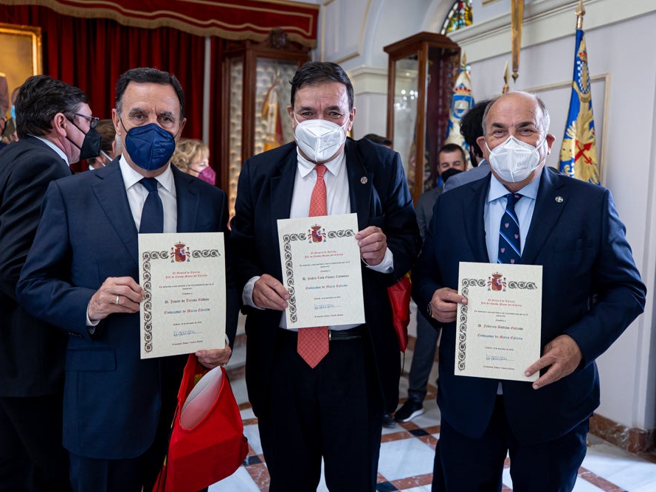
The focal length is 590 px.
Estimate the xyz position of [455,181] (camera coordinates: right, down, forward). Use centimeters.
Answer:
(62, -31, 284)

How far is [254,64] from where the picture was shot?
6479mm

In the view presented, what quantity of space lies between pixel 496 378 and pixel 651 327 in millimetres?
2187

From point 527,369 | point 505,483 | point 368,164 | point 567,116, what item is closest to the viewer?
point 527,369

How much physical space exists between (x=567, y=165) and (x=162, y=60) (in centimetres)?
507

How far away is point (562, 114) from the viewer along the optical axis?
379 cm

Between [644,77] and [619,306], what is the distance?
7.25 ft

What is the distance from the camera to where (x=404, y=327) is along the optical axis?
5.90 ft

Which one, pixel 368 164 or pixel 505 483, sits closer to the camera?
pixel 368 164

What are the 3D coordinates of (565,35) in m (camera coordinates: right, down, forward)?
(1.49, -1.32, 3.68)

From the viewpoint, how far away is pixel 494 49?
4.29 m

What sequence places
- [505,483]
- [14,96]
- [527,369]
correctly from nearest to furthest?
[527,369]
[505,483]
[14,96]

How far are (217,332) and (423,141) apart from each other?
3745 mm

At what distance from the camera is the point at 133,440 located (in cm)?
158

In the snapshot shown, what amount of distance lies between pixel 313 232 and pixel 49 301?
712mm

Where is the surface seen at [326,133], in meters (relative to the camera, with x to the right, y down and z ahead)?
(0.00, -0.33, 1.72)

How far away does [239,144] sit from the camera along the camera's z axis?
683 centimetres

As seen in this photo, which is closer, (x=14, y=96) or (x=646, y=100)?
(x=646, y=100)

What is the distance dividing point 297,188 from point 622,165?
237 centimetres

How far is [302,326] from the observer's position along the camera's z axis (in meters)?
1.67

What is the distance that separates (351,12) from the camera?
650cm

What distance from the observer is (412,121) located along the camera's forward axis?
5296 mm

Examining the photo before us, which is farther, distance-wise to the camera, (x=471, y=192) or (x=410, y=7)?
(x=410, y=7)
